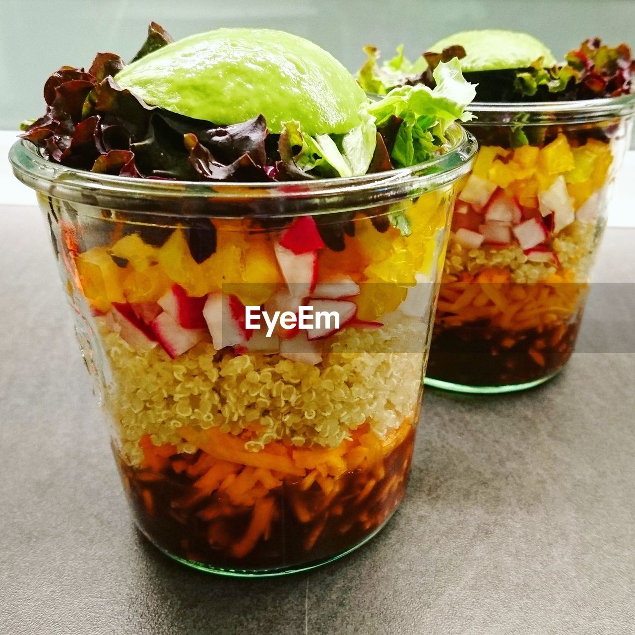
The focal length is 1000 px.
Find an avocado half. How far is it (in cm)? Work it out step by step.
Location: (249, 80)
Edge pixels: (124, 68), (364, 93)
Span in pixels = √((364 − 124)² + (93 − 68)²) = 241 px
Physical span ≈ 5.9 cm
Distance from the camera = focal length × physical span / span in pixels = 1000 × 5.9 / 241 = 24.5 cm
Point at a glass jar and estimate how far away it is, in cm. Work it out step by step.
Location: (235, 383)
Edge pixels: (210, 183), (312, 564)
Span in pixels = √((312 − 210)² + (564 − 183)²) = 394 px
Physical span ≈ 9.7 cm
Distance from the camera = focal length × physical span / span in pixels = 1000 × 9.7 / 394 = 24.6 cm
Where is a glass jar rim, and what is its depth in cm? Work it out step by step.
Location: (244, 194)
Edge pixels: (22, 181), (466, 171)
Span in pixels = √((466 − 22)² + (181 − 171)²) = 444 px
Physical span ≈ 10.2 cm
Distance from the camera = focal length × physical span / span in pixels = 1000 × 10.2 / 444 = 23.0 cm
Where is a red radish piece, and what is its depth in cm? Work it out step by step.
Location: (226, 321)
Edge pixels: (215, 292), (236, 345)
Span in pixels = √((236 − 215)² + (345 − 292)²) = 57 px
Physical span ≈ 1.3 cm
Distance from the camera = focal length × physical span / span in pixels = 1000 × 1.3 / 57 = 22.8 cm
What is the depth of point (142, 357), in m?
0.246
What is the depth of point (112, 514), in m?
0.304
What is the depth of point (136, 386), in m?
0.251
